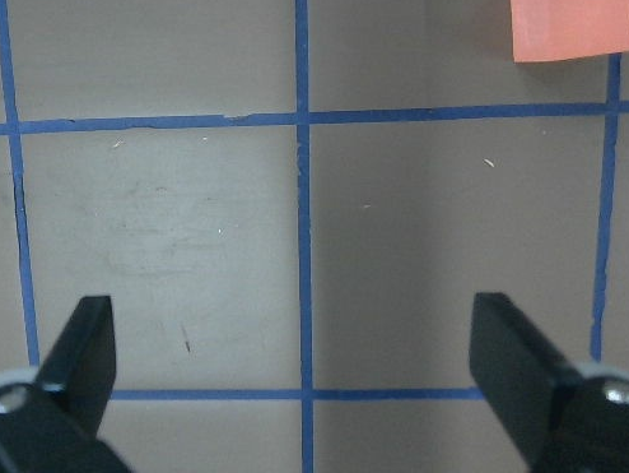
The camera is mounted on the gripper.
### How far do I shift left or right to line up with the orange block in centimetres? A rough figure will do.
20 to the right

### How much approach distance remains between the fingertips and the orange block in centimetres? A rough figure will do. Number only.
27

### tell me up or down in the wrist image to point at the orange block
up

